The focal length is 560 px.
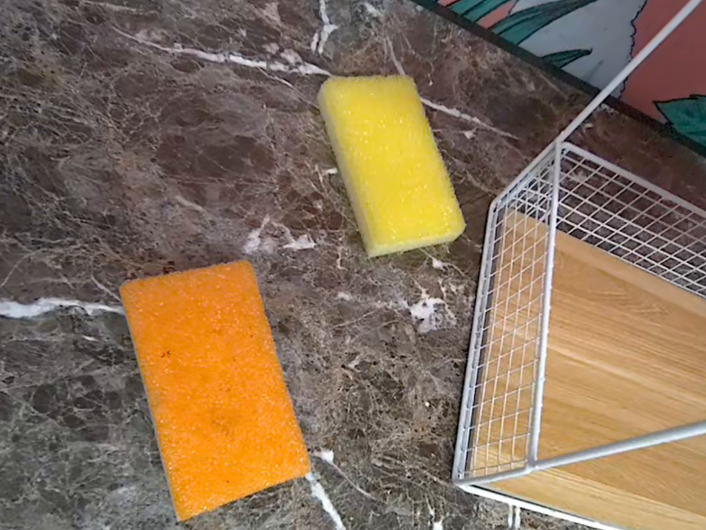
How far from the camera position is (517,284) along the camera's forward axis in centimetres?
39.2

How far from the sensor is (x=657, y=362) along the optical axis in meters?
0.406

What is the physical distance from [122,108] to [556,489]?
1.131 ft

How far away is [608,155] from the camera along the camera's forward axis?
49.2 centimetres

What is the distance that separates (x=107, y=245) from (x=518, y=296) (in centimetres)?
25.8

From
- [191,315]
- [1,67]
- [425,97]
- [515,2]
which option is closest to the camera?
[191,315]

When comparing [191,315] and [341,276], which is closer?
[191,315]

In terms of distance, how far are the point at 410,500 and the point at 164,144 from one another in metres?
0.248

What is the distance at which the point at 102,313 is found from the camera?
0.316 m

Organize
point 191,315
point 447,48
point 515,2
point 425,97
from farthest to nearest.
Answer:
point 515,2 > point 447,48 > point 425,97 > point 191,315

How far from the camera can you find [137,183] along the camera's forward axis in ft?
1.147

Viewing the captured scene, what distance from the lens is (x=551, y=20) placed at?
1.670 ft

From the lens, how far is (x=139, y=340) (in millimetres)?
295

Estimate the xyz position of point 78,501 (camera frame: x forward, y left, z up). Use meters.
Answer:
(0.277, 0.131, -0.108)

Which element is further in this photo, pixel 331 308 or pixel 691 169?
pixel 691 169

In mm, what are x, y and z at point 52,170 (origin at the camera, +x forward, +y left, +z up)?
(338, 162, 46)

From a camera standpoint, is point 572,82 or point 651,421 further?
point 572,82

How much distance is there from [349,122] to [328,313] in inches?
4.81

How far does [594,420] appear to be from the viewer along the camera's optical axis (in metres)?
0.368

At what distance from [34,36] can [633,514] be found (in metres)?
0.463

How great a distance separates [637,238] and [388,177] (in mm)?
229

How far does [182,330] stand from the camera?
30.3 centimetres

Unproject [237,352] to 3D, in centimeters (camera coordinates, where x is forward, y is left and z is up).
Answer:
(30.7, 6.0, -4.5)
